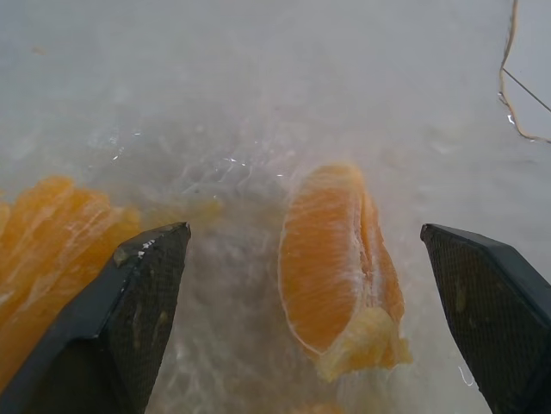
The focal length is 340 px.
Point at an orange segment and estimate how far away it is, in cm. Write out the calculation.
Location: (339, 288)
Endpoints: (309, 175), (360, 369)
Apparent size = √((360 − 309)² + (369 − 175)²) = 201 px
True size ≈ 5.7 cm
Depth = focal length × true size / apparent size = 340 × 5.7 / 201 = 9.6 cm
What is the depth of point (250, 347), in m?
0.10
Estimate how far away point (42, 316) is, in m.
0.07
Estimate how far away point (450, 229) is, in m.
0.09
